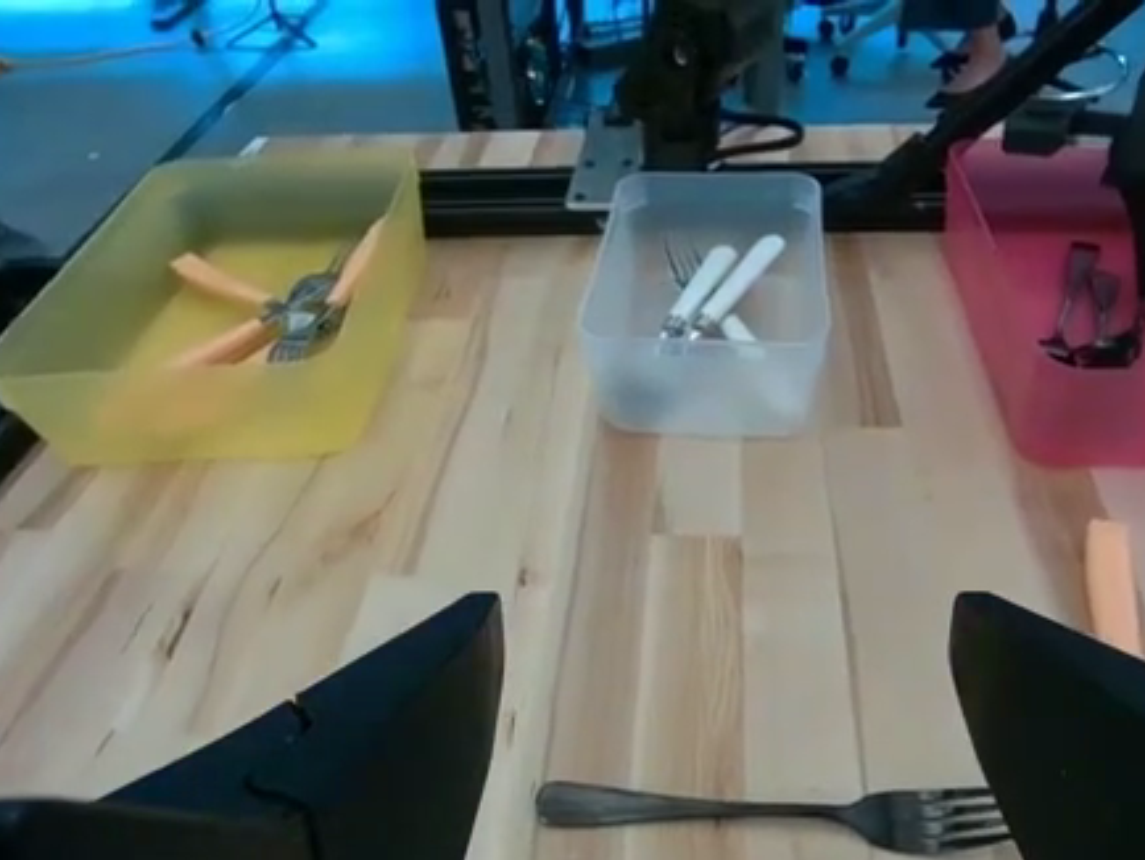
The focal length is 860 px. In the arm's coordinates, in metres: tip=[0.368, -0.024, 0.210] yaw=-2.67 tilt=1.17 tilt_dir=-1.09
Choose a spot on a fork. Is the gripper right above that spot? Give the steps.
Fork: at (924, 821)
Going straight down, the gripper lands: below the image
Gap right in the image ≈ 0.081 m
Gap up in the image ≈ 0.075 m
Image right, in the arm's axes = (cos(yaw), sin(yaw)) = (cos(-2.67), sin(-2.67)) = (-0.891, -0.454)
Image up, in the arm's axes = (-sin(yaw), cos(yaw)) = (0.454, -0.891)
Move = gap right × image right + gap up × image up = 0.081 × (-0.891, -0.454) + 0.075 × (0.454, -0.891) = (-0.038, -0.104) m
Goal = tip + move = (0.368, -0.024) + (-0.038, -0.104) = (0.330, -0.128) m
Length of the move = √((-0.038)² + (-0.104)²) = 0.111 m
Lined up (within 0.02 m)? 0.111 ≥ 0.02, so no
